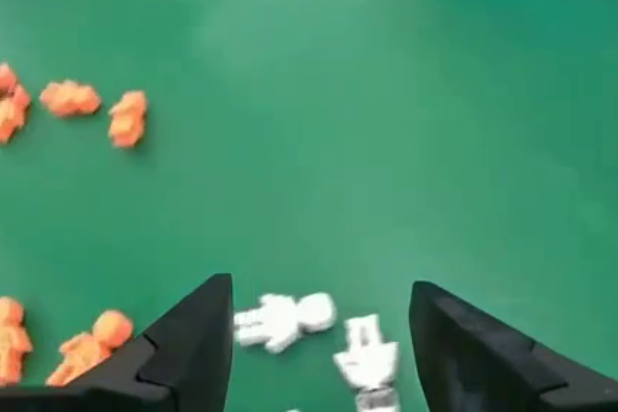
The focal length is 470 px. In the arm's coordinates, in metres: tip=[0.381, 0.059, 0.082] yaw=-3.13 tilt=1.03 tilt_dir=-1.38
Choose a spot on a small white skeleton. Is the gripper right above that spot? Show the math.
Small white skeleton: pixel (367, 363)
Spot straight below the gripper: (355, 375)
Gap right in the image ≈ 0.004 m
Gap up in the image ≈ 0.003 m
Image right, in the arm's axes = (cos(yaw), sin(yaw)) = (cos(-3.13), sin(-3.13)) = (-1.000, -0.012)
Image up, in the arm's axes = (-sin(yaw), cos(yaw)) = (0.012, -1.000)
Move = gap right × image right + gap up × image up = 0.004 × (-1.000, -0.012) + 0.003 × (0.012, -1.000) = (-0.004, -0.003) m
Target = tip + move = (0.381, 0.059) + (-0.004, -0.003) = (0.377, 0.056) m
Length of the move = √((-0.004)² + (-0.003)²) = 0.005 m
Lined up (within 0.02 m)? 0.005 < 0.02, so yes
